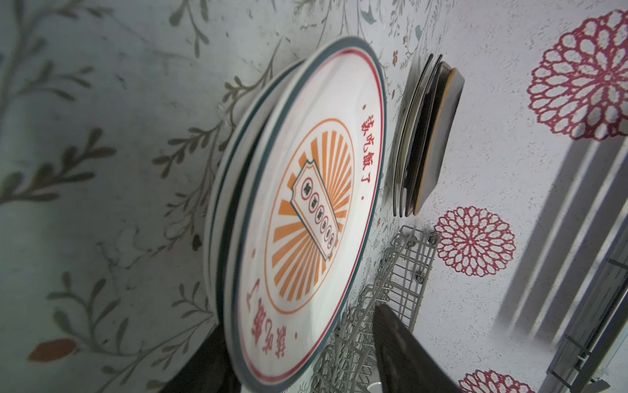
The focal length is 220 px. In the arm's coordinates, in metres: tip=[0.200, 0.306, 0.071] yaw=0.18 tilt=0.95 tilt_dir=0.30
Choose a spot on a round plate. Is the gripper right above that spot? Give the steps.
Round plate: pixel (306, 206)
Where the gripper would land: (264, 287)
Gap right in the picture ≈ 0.041 m
Gap up in the picture ≈ 0.024 m
Picture right, in the arm's axes = (cos(yaw), sin(yaw)) = (cos(0.18), sin(0.18)) = (0.984, 0.179)
Picture up, in the arm's axes = (-sin(yaw), cos(yaw)) = (-0.179, 0.984)
Move = gap right × picture right + gap up × picture up = 0.041 × (0.984, 0.179) + 0.024 × (-0.179, 0.984) = (0.036, 0.031) m
Target = tip + move = (0.200, 0.306) + (0.036, 0.031) = (0.236, 0.337) m
Distance to move = √(0.036² + 0.031²) = 0.048 m
Lined up (within 0.02 m)? 0.048 ≥ 0.02, so no
